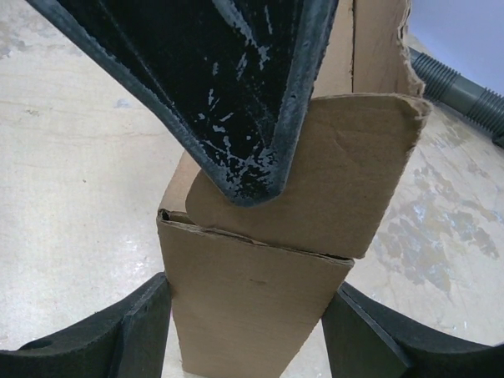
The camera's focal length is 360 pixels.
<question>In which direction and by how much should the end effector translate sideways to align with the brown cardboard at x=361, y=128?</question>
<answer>1.0 in to the right.</answer>
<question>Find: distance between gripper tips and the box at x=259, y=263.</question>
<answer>1.4 in.</answer>
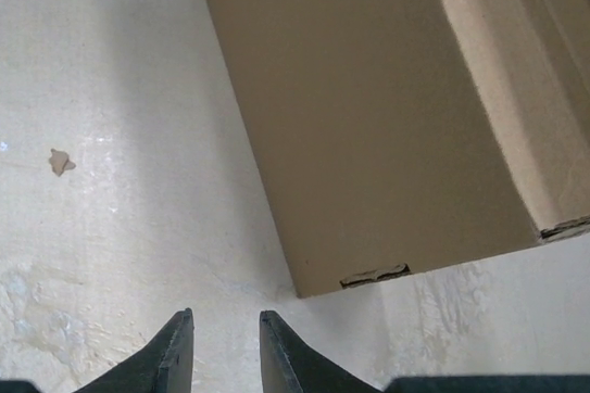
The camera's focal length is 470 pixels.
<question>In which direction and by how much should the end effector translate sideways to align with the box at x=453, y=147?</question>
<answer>2.8 in to the right.</answer>
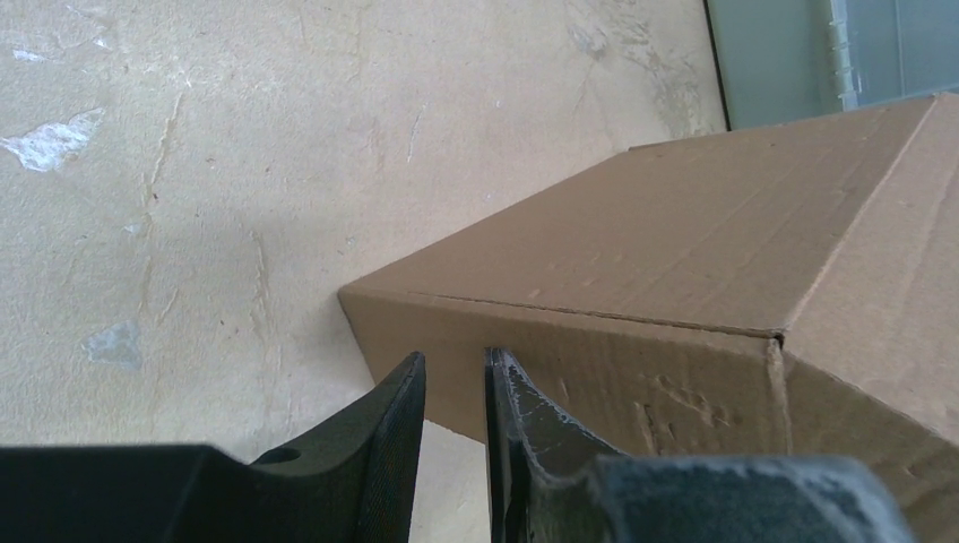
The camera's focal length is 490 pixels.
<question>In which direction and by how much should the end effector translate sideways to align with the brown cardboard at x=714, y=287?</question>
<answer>2.6 in to the right.</answer>
